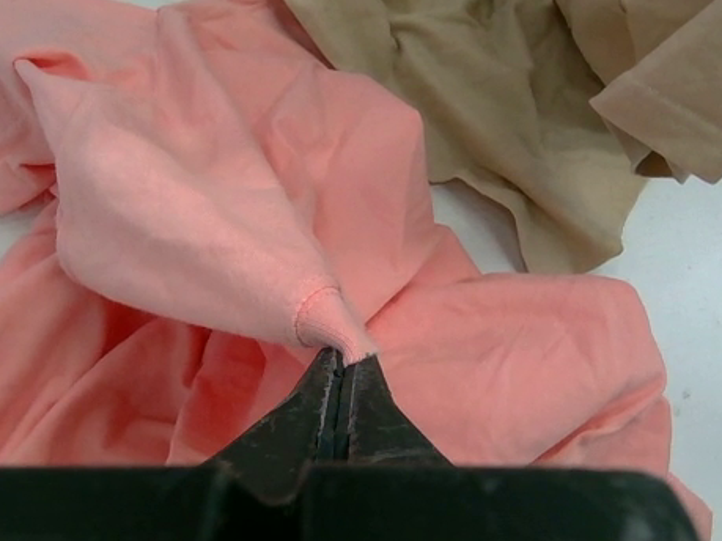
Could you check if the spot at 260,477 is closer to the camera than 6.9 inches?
Yes.

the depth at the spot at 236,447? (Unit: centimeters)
Approx. 8.8 centimeters.

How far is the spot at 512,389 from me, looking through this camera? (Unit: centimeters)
Approx. 26.7 centimeters.

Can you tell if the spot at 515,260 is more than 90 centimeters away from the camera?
No.

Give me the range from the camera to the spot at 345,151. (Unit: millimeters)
Approx. 312 millimeters.

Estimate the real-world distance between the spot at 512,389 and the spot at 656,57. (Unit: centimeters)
Approx. 16.3 centimeters.

